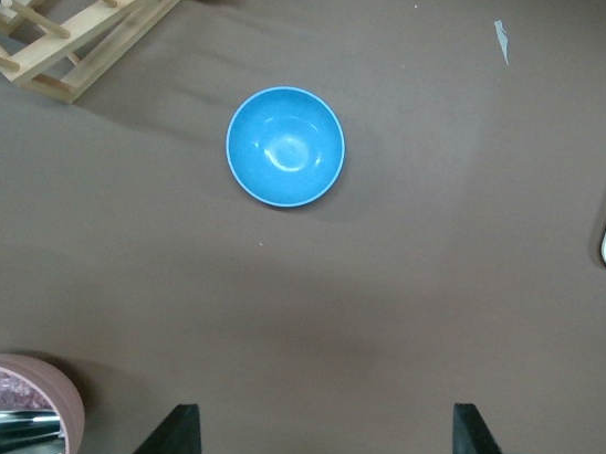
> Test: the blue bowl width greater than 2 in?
yes
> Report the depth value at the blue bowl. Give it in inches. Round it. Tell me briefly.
Around 21 in.
